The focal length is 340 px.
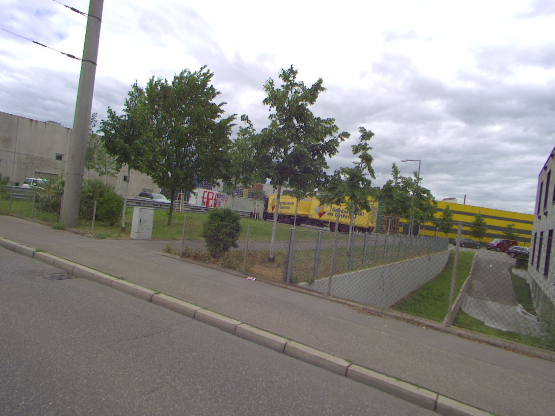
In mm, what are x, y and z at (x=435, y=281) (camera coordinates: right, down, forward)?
(10405, 4668, 22187)

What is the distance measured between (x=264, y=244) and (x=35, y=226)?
28.0 ft

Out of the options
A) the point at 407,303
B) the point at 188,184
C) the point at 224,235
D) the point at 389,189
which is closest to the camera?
the point at 224,235

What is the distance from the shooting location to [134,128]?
1266cm

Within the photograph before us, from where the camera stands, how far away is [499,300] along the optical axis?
79.8 feet

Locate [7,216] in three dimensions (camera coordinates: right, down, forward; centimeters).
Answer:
(-1029, 33, 1326)

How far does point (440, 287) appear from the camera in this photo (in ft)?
67.1

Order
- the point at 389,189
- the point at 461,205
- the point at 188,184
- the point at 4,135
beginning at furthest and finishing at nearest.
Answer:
the point at 461,205, the point at 4,135, the point at 389,189, the point at 188,184

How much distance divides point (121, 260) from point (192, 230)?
1032 cm

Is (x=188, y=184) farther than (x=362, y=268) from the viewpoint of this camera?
Yes

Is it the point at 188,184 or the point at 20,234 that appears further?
the point at 188,184

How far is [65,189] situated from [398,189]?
16.3 metres

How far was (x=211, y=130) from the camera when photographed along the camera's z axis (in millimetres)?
19077

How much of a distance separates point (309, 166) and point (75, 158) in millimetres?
9175

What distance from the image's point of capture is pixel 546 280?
57.1 feet

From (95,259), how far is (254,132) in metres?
4.95

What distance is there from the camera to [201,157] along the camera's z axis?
17135mm

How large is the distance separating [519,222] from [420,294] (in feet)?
213

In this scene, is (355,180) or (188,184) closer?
(355,180)

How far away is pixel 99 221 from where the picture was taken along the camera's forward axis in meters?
16.3

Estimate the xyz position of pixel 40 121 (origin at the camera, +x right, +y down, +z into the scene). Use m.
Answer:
(-25.72, -9.02, 38.08)

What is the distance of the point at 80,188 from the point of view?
43.5 ft

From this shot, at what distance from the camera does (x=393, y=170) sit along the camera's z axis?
2027 centimetres
